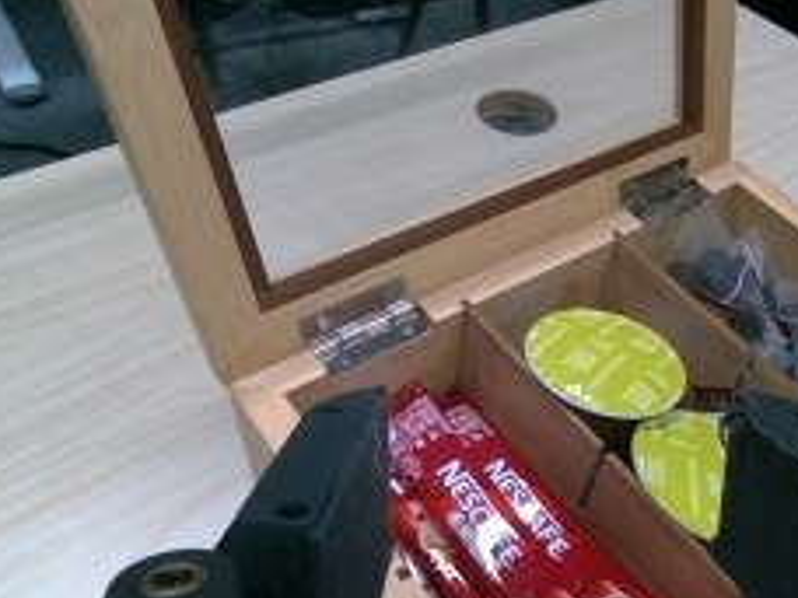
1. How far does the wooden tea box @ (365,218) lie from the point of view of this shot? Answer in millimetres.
240 millimetres.
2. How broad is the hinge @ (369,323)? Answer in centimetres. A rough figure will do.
2 centimetres.
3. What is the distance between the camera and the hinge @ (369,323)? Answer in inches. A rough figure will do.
10 inches.
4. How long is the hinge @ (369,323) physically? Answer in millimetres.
37 millimetres.
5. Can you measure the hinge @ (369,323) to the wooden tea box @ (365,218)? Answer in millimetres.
33 millimetres.
